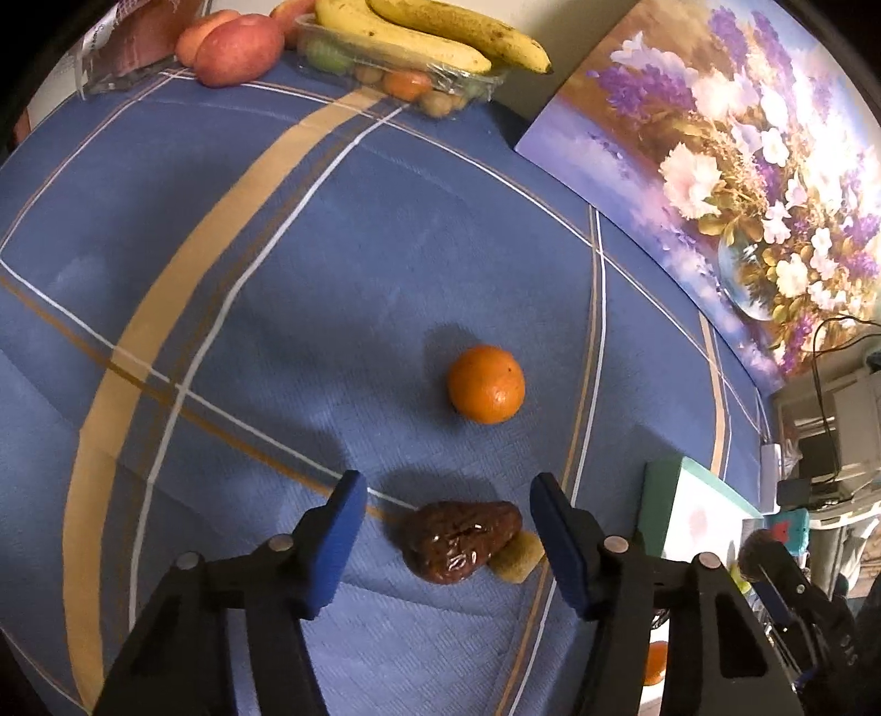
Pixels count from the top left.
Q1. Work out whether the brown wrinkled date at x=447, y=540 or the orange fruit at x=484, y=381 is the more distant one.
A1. orange fruit

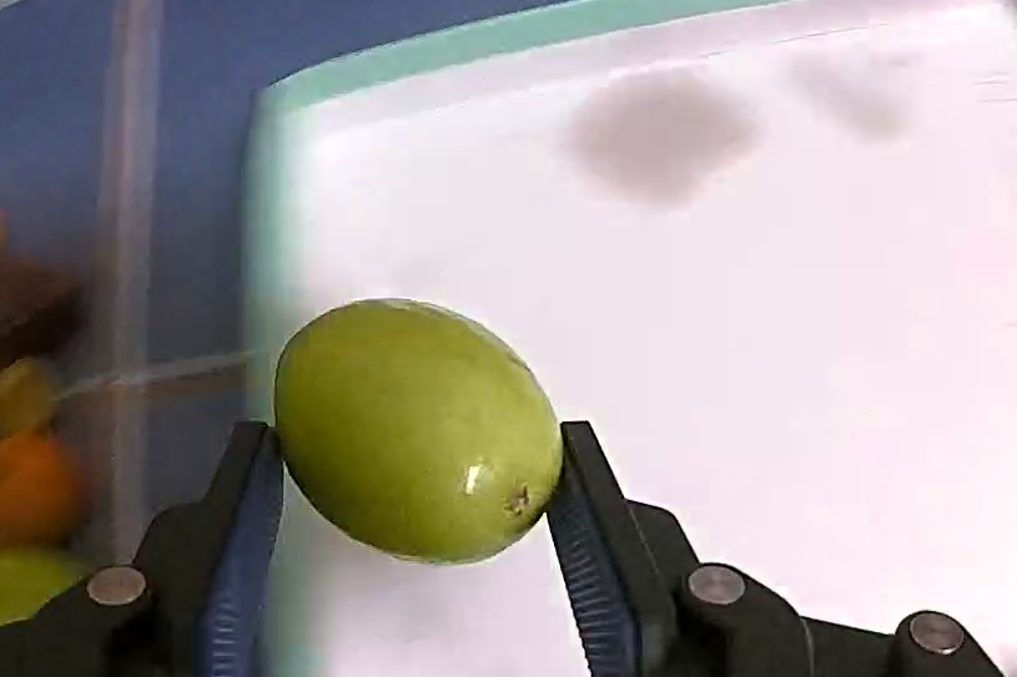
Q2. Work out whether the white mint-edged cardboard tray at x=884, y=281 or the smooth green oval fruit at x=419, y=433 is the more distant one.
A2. white mint-edged cardboard tray

